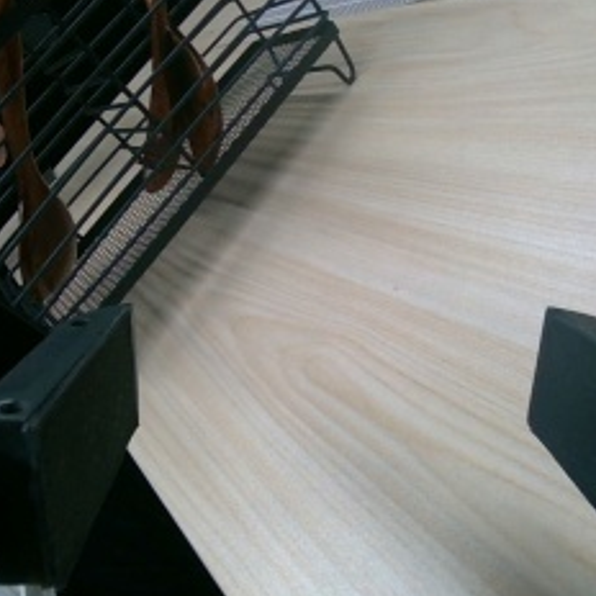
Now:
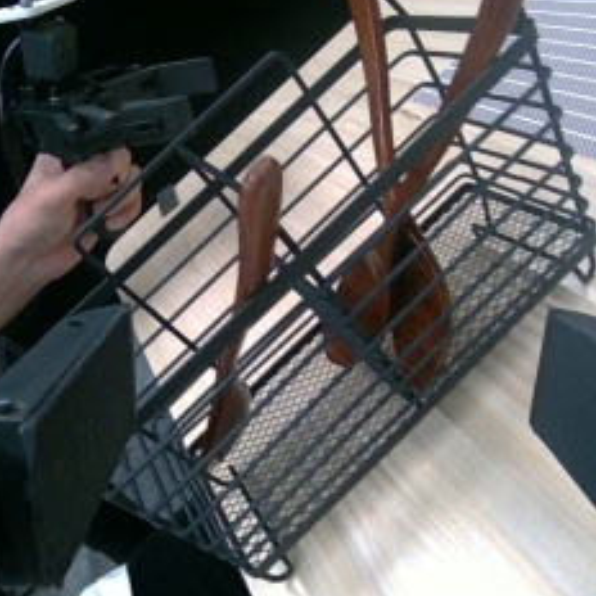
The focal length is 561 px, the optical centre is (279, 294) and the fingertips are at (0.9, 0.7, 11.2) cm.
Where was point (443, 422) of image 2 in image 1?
[239, 212]
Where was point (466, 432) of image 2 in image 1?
[264, 213]
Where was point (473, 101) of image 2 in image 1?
out of view
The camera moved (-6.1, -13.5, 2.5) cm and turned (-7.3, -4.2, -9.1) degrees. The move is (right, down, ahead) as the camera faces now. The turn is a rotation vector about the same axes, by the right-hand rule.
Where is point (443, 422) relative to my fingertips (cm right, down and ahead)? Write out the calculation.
In image 1: (239, 212)
Lens distortion: small
With the camera's turn undone = (239, 212) rotated by (7.3, 4.2, 9.1) degrees = (299, 135)
Shift in y = 135 − 422 = -287 px
Pixels from centre = 135 − 294 = -159 px
Depth = (focal length × move down − pixels from centre × move ahead) ÷ shift = (561 × (-13.5) − (-159) × 2.5) ÷ (-287) = (-7573.5 − (-397.5)) ÷ (-287) = -7176 ÷ (-287) = 25.0 cm
Right of the camera = (x − centre x) × depth ÷ focal length = (443 − 279) × 25.0 ÷ 561 = 7.3 cm
Down from the camera = (y − centre y) × depth ÷ focal length = (422 − 294) × 25.0 ÷ 561 = 5.7 cm
Offset = (right, down, depth) − fingertips = (7.3, 5.7, 25.0) − (0.9, 0.7, 11.2) = (6.4, 5.0, 13.8) cm
Would closing now pinch that exact spot? no
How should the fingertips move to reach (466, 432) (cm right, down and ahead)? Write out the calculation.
In image 1: (264, 213)
Lens distortion: small
With the camera's turn undone = (264, 213) rotated by (7.3, 4.2, 9.1) degrees = (324, 140)
Shift in y = 140 − 432 = -292 px
Pixels from centre = 140 − 294 = -154 px
Depth = (focal length × move down − pixels from centre × move ahead) ÷ shift = (561 × (-13.5) − (-154) × 2.5) ÷ (-292) = (-7573.5 − (-385)) ÷ (-292) = -7188.5 ÷ (-292) = 24.6 cm
Right of the camera = (x − centre x) × depth ÷ focal length = (466 − 279) × 24.6 ÷ 561 = 8.2 cm
Down from the camera = (y − centre y) × depth ÷ focal length = (432 − 294) × 24.6 ÷ 561 = 6.1 cm
Offset = (right, down, depth) − fingertips = (8.2, 6.1, 24.6) − (0.9, 0.7, 11.2) = (7.3, 5.4, 13.4) cm
Would closing now pinch that exact spot? no
